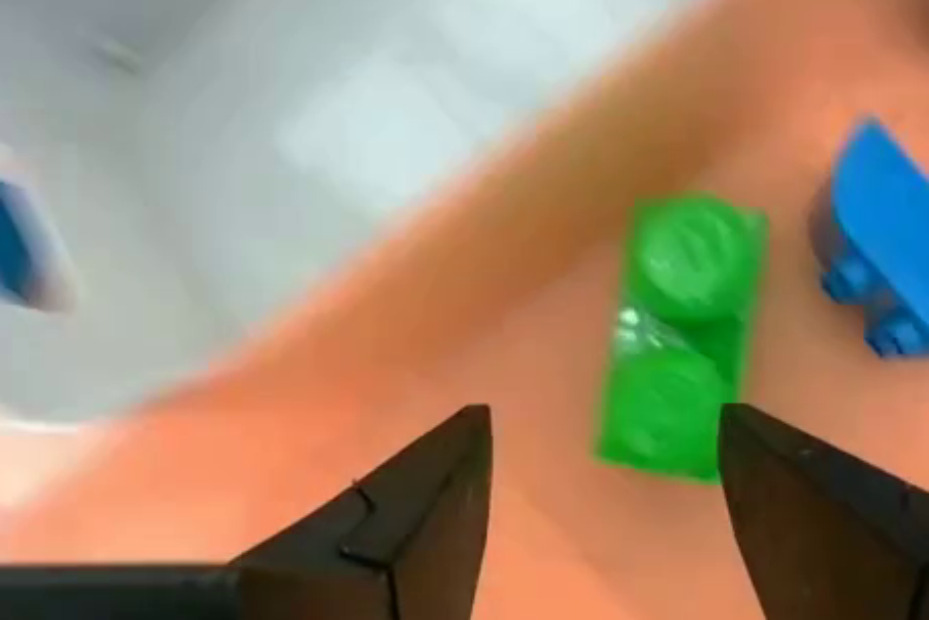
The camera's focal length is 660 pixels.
Operator: How far the fingers are from the blue plastic block at 911,264? Tell me briefly.
Robot: roughly 74mm
